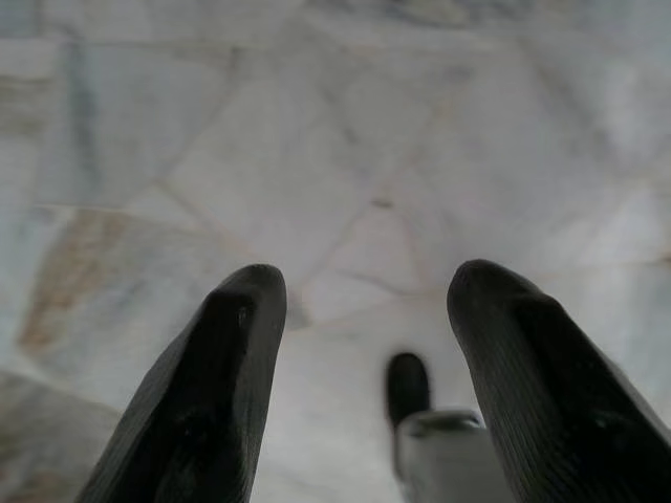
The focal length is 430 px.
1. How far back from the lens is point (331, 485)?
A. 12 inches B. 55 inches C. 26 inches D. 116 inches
C
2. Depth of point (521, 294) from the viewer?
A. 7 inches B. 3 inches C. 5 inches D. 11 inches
B
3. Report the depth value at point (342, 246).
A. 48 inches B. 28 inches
B
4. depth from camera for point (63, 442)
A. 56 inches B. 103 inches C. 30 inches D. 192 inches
C
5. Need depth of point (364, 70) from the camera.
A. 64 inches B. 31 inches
B
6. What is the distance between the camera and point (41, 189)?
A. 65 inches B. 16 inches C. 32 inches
C
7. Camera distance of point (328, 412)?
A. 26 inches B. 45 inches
A
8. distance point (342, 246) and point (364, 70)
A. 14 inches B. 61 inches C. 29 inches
A
